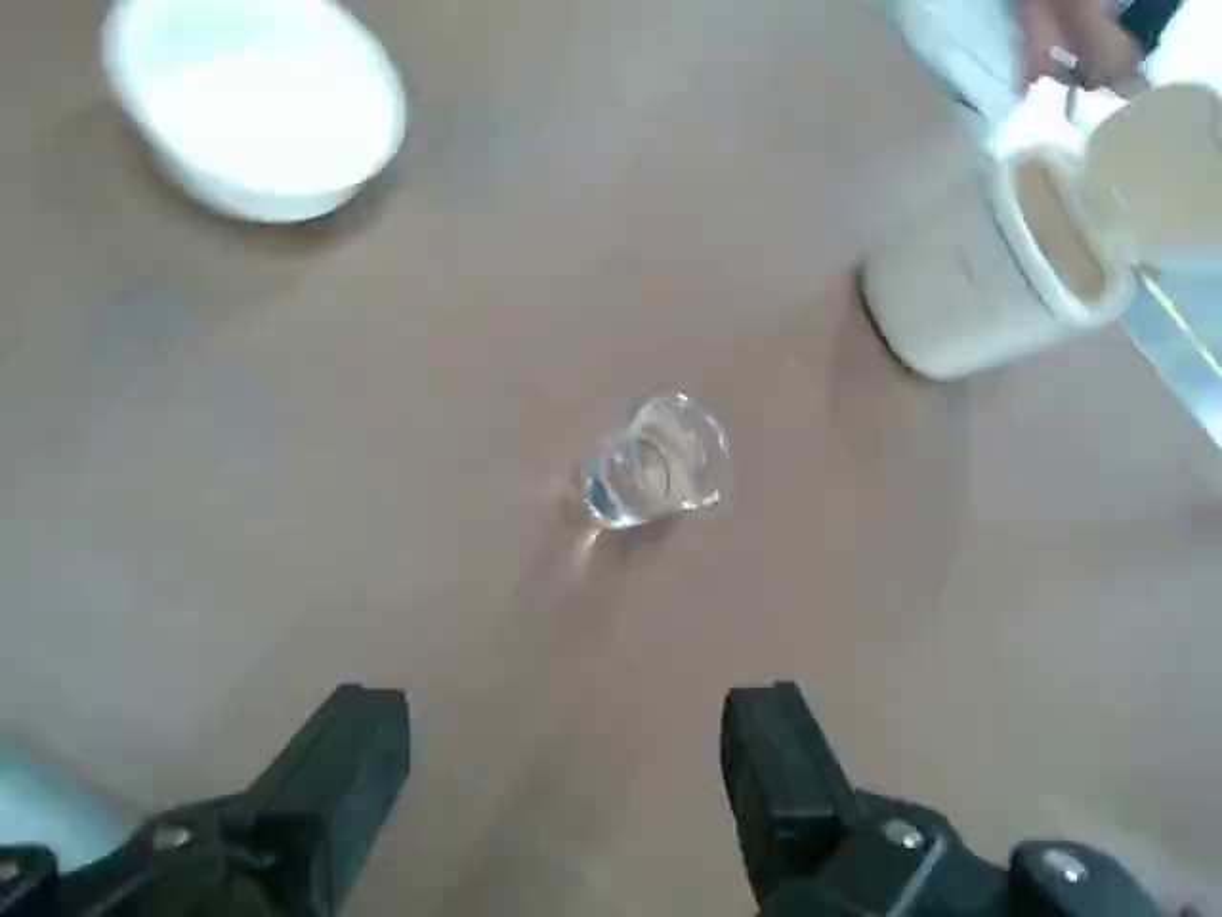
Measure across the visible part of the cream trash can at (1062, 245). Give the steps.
Physical size ≈ 13.0 cm
Opposite edges: (1022, 152), (1098, 326)
Size in pixels = √((1098 − 1022)² + (326 − 152)²) = 190 px
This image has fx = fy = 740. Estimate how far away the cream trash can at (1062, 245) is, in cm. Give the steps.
Depth = focal length × physical size ÷ size in pixels = 740 × 13.0 ÷ 190 = 50.6 cm
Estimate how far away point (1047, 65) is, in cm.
111.0
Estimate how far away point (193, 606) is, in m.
0.310
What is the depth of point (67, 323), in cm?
31.5
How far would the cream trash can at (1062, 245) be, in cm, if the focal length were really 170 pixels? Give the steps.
Depth = focal length × physical size ÷ size in pixels = 170 × 13.0 ÷ 190 = 11.6 cm
